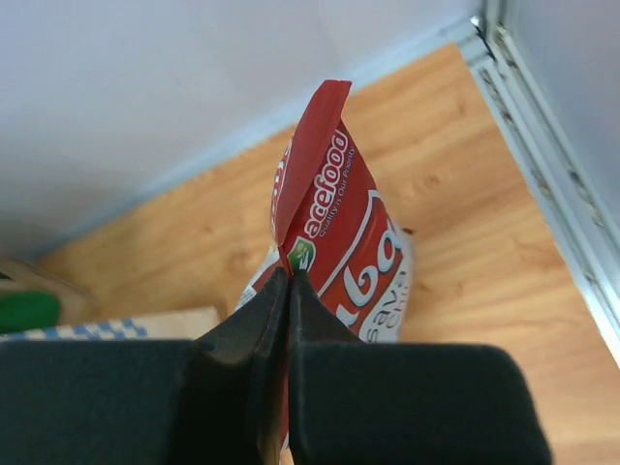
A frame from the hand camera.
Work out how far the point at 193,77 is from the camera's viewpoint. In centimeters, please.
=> 42.3 centimeters or so.
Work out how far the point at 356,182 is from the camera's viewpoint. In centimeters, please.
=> 17.6 centimeters or so.
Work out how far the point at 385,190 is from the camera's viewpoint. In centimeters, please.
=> 45.5 centimeters or so.
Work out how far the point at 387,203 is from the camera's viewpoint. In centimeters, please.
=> 45.1 centimeters or so.
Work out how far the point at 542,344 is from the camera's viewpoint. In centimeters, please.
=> 36.8 centimeters or so.
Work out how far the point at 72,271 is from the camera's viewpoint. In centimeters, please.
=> 65.1 centimeters or so.
